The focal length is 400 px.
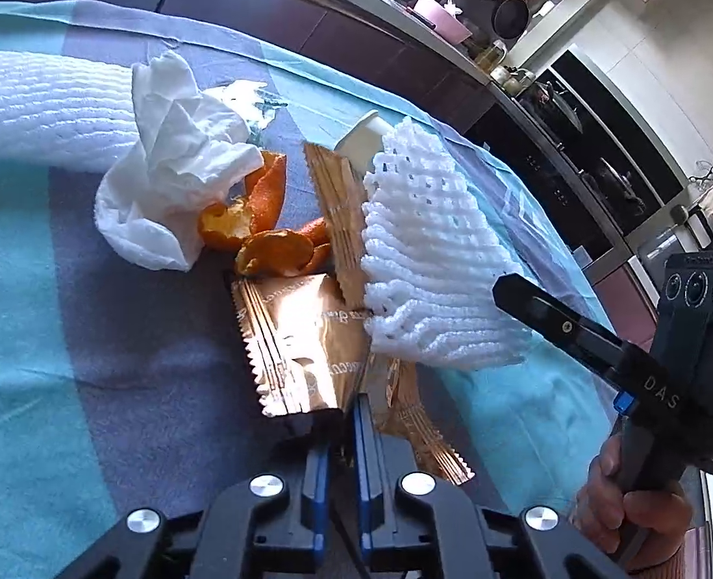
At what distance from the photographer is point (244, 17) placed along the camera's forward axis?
1.749 ft

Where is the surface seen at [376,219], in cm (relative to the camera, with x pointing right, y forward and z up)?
(0.7, 13.8, 2.5)

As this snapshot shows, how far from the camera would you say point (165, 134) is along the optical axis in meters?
0.10

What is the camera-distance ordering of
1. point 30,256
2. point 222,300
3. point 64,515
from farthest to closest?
point 222,300, point 30,256, point 64,515

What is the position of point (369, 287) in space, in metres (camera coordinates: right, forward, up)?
(0.004, 0.128, 0.001)

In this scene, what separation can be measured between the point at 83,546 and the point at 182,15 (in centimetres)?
64.3

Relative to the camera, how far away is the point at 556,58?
1541 mm

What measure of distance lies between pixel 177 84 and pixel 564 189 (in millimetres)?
1500

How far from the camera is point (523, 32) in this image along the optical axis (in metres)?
1.61

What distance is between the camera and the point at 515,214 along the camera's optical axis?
48.5 cm

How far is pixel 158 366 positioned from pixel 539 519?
4.37 inches

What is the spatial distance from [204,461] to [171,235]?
6.7cm

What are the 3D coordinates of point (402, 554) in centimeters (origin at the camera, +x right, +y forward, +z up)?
(0.9, 6.2, -4.9)

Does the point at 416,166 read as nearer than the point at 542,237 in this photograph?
Yes

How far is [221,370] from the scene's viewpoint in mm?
125

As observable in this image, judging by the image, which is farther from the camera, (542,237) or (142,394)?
(542,237)

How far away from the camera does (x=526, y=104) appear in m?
1.45

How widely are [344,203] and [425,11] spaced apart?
4.638 feet

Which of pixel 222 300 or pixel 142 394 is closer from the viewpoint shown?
pixel 142 394

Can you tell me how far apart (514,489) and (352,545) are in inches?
4.50

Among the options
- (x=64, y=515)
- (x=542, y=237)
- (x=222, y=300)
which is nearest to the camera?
(x=64, y=515)

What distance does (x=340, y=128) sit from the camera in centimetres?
29.7

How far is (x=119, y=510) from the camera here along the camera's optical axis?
7.9cm
